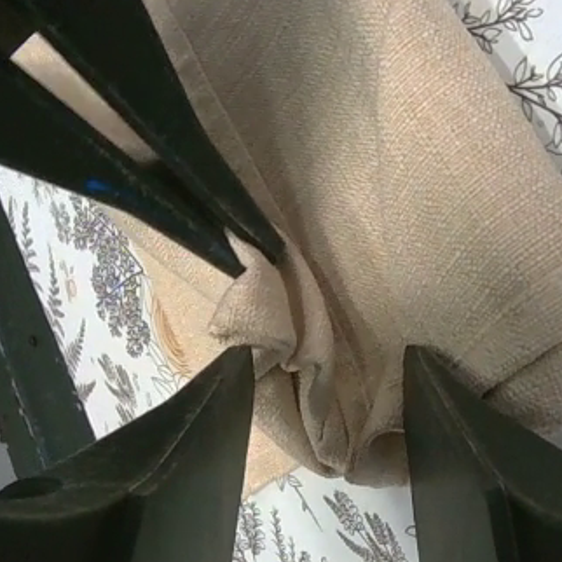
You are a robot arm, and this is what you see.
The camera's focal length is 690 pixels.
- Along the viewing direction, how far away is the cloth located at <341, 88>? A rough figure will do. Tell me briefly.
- About 16 cm from the camera.
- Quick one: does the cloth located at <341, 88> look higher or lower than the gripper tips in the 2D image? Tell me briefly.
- The cloth located at <341, 88> is higher in the 2D image.
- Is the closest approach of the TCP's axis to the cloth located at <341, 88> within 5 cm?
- yes
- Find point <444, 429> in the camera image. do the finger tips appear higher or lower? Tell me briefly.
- In the camera image, the finger tips appear higher than point <444, 429>.
